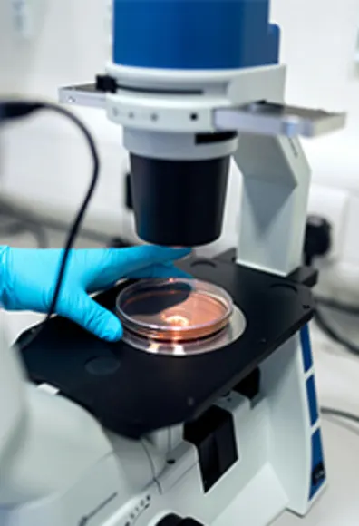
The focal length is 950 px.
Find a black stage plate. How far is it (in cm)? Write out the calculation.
Pixel: (167, 378)
Endpoints: (33, 381), (314, 307)
Size in the image = sqrt((314 - 33)^2 + (381 - 307)^2) = 291 px
Physical size: about 20.9 cm
Depth = focal length * physical size / size in the image = 950 * 20.9 / 291 = 68.2 cm
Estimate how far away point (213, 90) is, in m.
0.625
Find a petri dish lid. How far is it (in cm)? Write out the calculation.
Pixel: (174, 309)
Endpoints: (117, 308), (232, 310)
Size in the image = sqrt((232 - 117)^2 + (310 - 308)^2) = 115 px
Physical size: about 9.3 cm
Depth = focal length * physical size / size in the image = 950 * 9.3 / 115 = 76.8 cm
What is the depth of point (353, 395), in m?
0.918
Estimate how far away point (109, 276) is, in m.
0.791
